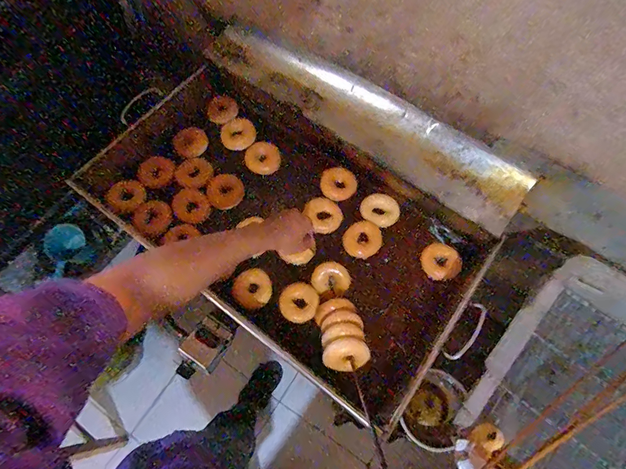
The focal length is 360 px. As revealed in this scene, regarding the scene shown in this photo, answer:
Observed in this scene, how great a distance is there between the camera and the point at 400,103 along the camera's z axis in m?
0.824

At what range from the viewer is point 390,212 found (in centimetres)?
88.2

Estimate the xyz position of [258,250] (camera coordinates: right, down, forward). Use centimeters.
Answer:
(-13.5, 3.9, 90.2)

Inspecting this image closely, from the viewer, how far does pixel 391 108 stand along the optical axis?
2.742ft

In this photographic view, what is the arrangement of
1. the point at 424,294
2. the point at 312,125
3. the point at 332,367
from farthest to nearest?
the point at 312,125
the point at 424,294
the point at 332,367

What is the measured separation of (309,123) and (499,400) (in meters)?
0.756

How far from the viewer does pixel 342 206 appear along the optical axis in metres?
0.925

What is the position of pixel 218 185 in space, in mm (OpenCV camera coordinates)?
(-244, -127, 937)

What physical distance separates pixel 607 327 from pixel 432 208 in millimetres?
408

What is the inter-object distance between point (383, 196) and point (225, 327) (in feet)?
1.671

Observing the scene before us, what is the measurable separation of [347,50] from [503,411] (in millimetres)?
828

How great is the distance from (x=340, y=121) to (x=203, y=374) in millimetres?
700

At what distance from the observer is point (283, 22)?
0.804m

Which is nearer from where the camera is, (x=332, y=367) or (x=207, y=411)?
(x=332, y=367)

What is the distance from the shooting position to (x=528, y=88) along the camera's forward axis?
2.052 feet

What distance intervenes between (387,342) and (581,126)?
538 millimetres

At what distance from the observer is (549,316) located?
777 mm

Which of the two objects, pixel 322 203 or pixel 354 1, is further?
pixel 322 203

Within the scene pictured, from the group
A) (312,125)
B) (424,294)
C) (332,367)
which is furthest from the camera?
(312,125)

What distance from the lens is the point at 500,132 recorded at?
28.54 inches

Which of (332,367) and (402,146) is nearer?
(332,367)

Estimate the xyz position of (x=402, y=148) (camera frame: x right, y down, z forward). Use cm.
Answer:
(21.0, -20.3, 85.6)

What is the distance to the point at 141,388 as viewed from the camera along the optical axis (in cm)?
83.7
